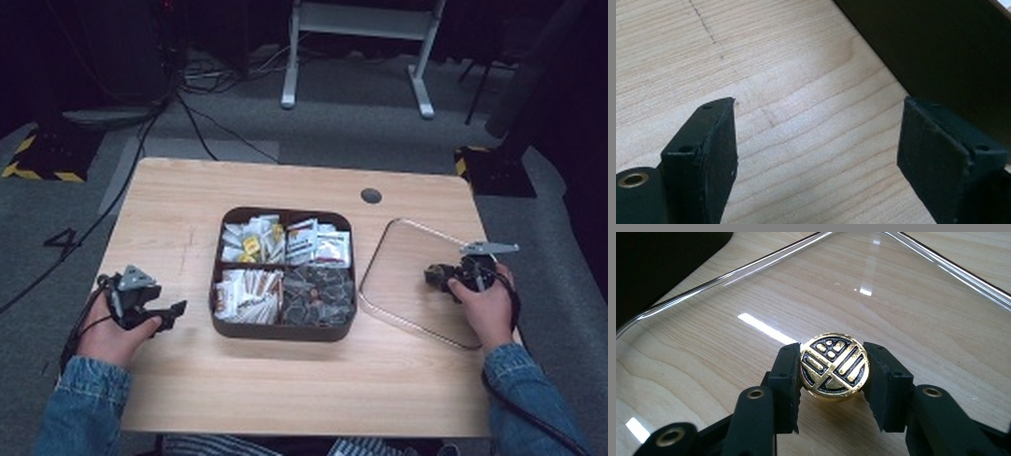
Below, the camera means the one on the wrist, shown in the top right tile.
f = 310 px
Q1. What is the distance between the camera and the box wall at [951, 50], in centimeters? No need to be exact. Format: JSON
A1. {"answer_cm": 13}

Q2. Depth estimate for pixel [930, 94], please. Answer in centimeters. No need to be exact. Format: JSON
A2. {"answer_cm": 15}

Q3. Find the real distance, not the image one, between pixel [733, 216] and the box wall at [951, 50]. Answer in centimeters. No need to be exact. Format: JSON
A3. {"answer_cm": 11}

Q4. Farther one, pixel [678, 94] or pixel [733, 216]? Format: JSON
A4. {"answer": "pixel [678, 94]"}

